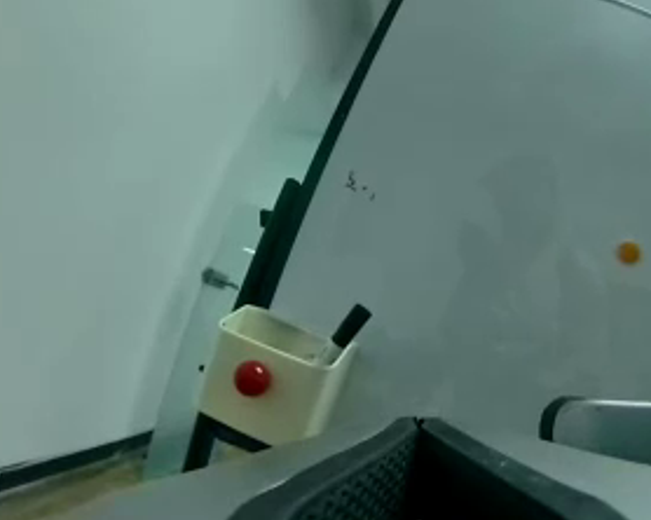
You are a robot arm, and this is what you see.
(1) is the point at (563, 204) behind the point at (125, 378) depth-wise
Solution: no
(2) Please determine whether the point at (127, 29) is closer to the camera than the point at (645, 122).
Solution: no
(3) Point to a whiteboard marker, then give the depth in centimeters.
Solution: (350, 326), 32.8 cm
